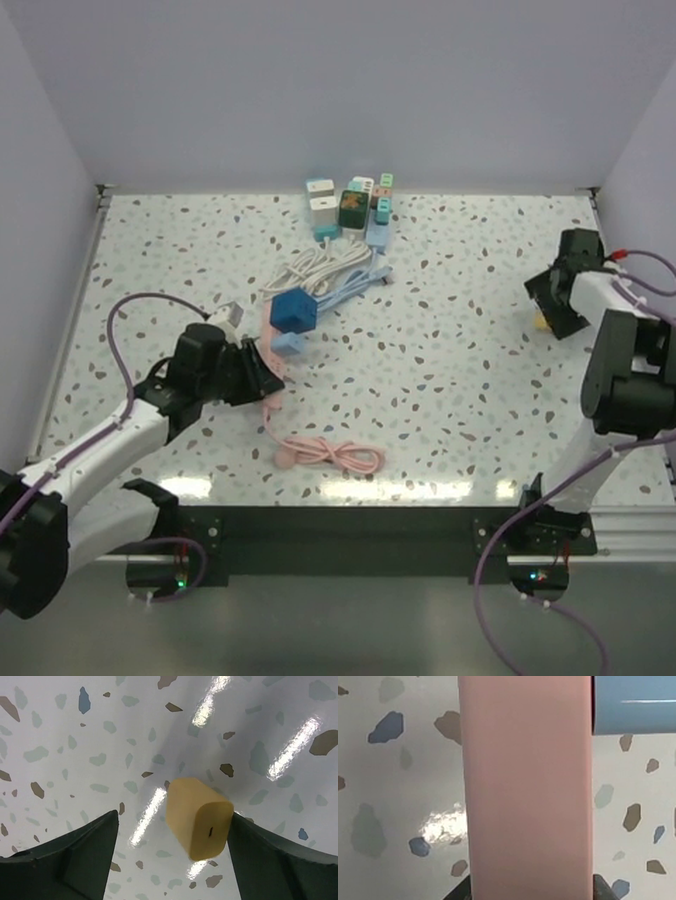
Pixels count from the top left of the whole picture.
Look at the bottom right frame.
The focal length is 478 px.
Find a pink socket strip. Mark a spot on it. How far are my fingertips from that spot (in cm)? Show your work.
Where the fingertips would meet: pixel (537, 880), depth ≈ 14.8 cm
Pink socket strip: pixel (526, 712), depth ≈ 9.1 cm
Forward = object depth − fingertip depth = 9.1 − 14.8 = -5.7 cm
Right of the fingertips ≈ 0.1 cm
Down from the fingertips ≈ -4.2 cm
Total distance = √(forward² + right² + down²) = √((-5.7)² + 0.1² + (-4.2)²) = 7.1 cm
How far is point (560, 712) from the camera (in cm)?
9.1
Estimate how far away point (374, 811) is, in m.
0.183
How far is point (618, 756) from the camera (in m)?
0.250
